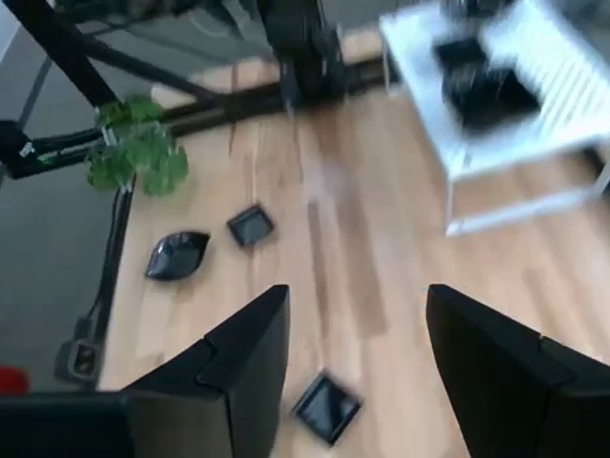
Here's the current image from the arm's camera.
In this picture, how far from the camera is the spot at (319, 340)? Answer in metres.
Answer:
Maybe 0.527 metres.
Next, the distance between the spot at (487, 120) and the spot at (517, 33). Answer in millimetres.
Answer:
Looks like 205 millimetres.
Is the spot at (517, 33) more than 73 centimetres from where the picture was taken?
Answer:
no
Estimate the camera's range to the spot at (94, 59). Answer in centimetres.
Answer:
It's about 66.5 centimetres away.
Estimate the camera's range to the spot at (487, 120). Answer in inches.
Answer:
About 17.0 inches.
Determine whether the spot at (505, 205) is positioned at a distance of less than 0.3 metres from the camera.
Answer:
no
